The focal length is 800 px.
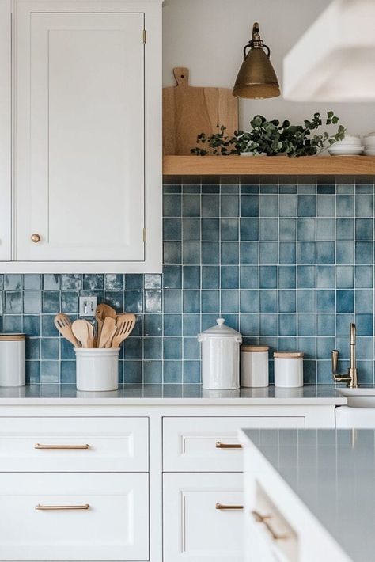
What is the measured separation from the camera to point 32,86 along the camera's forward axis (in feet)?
10.1

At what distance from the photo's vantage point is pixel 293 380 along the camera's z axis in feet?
10.6

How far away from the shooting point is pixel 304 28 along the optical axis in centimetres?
346

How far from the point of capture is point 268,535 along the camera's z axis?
58.4 inches

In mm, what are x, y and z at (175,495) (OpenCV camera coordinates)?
(-44, 775, 2893)

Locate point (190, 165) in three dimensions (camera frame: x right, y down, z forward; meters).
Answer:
(0.01, -0.44, 3.09)

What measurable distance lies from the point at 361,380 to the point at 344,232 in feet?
2.09

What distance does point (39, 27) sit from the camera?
3080mm

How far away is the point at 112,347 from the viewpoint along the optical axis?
3119mm

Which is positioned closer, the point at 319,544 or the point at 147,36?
the point at 319,544

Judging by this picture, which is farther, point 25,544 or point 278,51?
point 278,51

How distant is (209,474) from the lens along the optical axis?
2.90 metres

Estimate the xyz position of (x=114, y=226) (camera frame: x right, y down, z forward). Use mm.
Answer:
(-282, -209, 3078)

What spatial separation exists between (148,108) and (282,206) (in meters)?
0.75

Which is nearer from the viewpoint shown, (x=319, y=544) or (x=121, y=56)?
(x=319, y=544)

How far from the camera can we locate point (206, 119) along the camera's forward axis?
340 cm

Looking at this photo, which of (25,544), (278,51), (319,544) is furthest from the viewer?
(278,51)

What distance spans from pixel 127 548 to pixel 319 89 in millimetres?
1957

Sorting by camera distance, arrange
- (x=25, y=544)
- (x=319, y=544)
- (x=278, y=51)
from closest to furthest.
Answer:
1. (x=319, y=544)
2. (x=25, y=544)
3. (x=278, y=51)

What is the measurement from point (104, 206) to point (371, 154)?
42.6 inches

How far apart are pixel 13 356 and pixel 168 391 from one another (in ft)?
2.19

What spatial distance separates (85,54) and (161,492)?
5.50 ft

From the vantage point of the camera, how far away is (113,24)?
3.08 m
